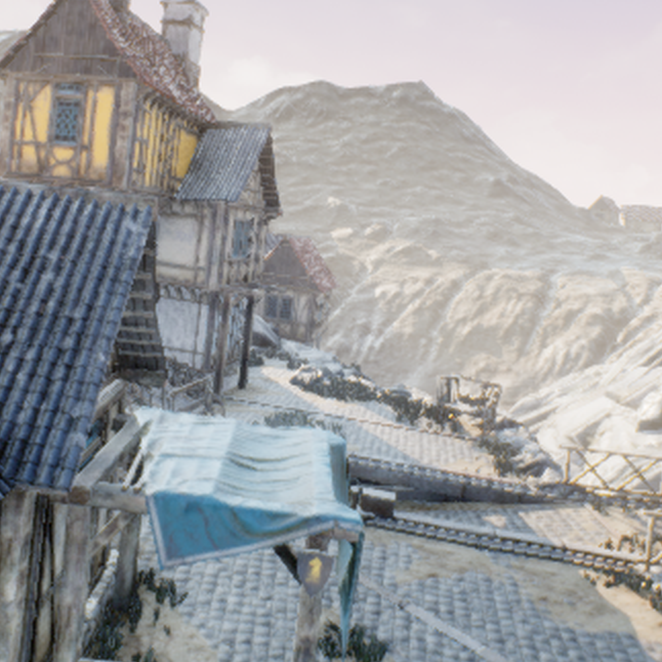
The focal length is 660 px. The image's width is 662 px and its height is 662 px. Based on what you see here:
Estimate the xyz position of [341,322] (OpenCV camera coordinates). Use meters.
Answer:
(0.76, -1.27, 68.28)

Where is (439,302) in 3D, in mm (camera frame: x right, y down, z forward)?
(11544, -3637, 73288)

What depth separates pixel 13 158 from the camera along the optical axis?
1804 centimetres

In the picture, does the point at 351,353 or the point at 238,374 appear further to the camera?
the point at 351,353

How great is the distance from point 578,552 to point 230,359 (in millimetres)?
13924

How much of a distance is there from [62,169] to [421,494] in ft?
44.7

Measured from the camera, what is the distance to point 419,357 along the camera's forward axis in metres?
64.5

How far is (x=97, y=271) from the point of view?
7.91 meters

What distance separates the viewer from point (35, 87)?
58.0ft

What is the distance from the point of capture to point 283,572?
12.7 meters

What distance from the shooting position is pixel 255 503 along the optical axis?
7828 mm

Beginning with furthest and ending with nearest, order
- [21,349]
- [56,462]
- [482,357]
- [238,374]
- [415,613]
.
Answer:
1. [482,357]
2. [238,374]
3. [415,613]
4. [21,349]
5. [56,462]

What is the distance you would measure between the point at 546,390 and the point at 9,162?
5015 cm

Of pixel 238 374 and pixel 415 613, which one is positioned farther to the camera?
pixel 238 374

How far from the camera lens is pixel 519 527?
1726 cm

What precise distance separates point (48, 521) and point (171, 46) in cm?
2099

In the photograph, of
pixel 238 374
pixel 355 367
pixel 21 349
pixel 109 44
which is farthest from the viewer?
pixel 355 367

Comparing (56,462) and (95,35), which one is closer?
(56,462)

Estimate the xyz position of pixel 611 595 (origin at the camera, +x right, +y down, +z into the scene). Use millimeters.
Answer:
(5267, 4898, 13905)

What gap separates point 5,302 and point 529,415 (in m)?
51.6

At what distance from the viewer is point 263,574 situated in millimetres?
12538

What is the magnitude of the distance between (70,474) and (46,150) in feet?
46.8

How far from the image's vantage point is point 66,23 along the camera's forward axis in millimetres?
17439
